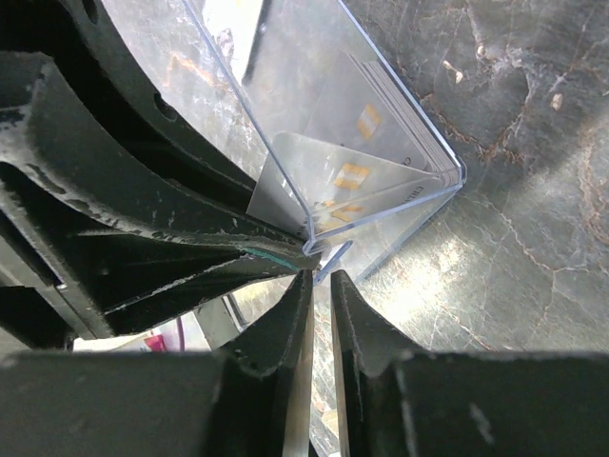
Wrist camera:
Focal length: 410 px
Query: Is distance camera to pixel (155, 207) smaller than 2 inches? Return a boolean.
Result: False
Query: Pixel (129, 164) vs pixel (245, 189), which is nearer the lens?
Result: Pixel (129, 164)
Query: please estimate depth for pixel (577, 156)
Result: 4.0 inches
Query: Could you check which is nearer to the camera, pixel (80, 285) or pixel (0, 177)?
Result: Pixel (0, 177)
